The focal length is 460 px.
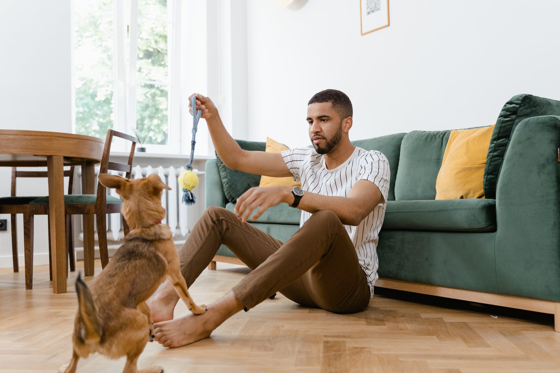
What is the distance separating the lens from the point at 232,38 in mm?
4529

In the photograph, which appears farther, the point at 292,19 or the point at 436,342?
the point at 292,19

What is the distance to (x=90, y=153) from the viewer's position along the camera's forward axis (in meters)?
2.66

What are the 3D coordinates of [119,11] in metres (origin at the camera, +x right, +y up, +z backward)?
(-1.52, 1.65, -4.31)

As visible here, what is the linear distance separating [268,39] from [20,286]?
118 inches

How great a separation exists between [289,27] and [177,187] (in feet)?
5.82

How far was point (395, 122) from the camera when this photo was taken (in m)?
3.21

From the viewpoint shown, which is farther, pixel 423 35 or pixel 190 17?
pixel 190 17

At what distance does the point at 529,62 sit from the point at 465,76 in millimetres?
377

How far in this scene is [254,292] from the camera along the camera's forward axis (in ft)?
4.45

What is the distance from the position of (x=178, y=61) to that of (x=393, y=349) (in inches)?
157

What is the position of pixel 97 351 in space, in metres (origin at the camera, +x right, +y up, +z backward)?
(-0.40, -0.37, -1.01)

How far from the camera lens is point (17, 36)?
3.58m

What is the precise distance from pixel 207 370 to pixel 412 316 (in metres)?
0.93

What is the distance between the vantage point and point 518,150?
5.32 feet

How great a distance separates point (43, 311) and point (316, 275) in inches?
48.3

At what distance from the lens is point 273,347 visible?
1385 mm

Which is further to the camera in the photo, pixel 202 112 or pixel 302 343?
pixel 202 112

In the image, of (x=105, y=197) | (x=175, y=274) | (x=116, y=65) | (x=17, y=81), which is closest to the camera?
(x=175, y=274)

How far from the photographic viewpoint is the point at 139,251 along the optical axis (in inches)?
42.4

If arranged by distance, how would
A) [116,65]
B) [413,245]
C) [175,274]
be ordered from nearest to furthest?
[175,274] → [413,245] → [116,65]

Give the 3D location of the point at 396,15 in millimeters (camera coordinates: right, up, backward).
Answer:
(810, 1191, -3177)

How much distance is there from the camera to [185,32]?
4708mm
